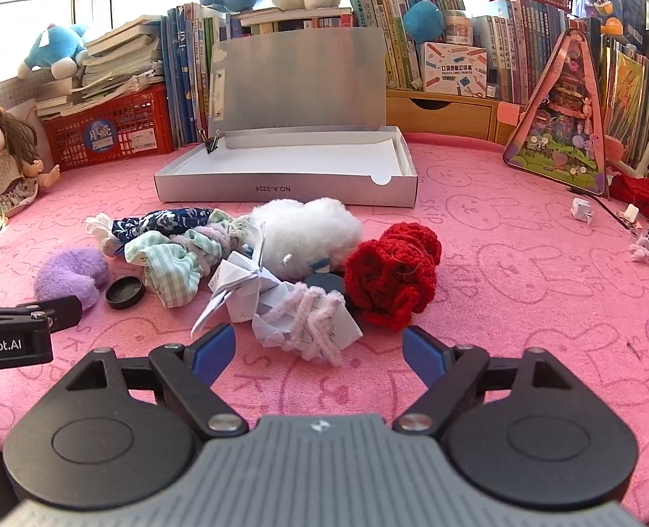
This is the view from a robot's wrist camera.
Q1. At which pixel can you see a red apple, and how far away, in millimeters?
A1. I can't answer that: there isn't a red apple in the photo.

